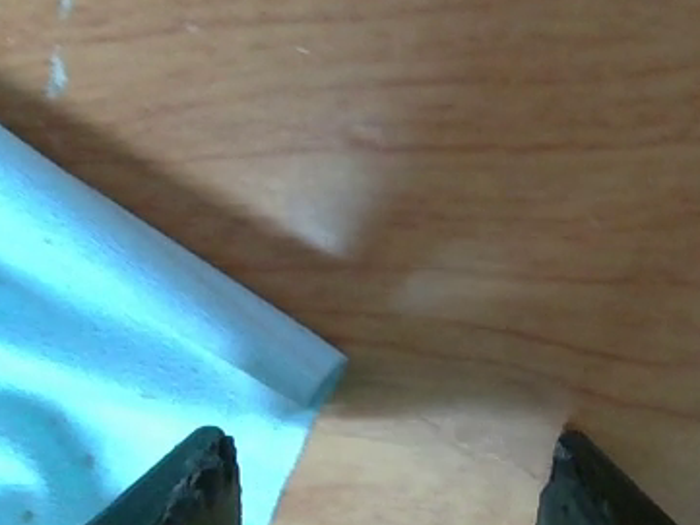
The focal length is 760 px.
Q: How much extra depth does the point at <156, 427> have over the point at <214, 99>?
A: about 0.024 m
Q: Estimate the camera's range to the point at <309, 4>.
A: about 0.082 m
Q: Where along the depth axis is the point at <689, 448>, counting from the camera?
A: about 0.089 m
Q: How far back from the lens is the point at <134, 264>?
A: about 0.099 m
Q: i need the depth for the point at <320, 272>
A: about 0.097 m
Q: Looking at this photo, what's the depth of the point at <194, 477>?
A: about 0.081 m
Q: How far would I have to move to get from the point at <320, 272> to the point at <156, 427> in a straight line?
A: about 0.039 m
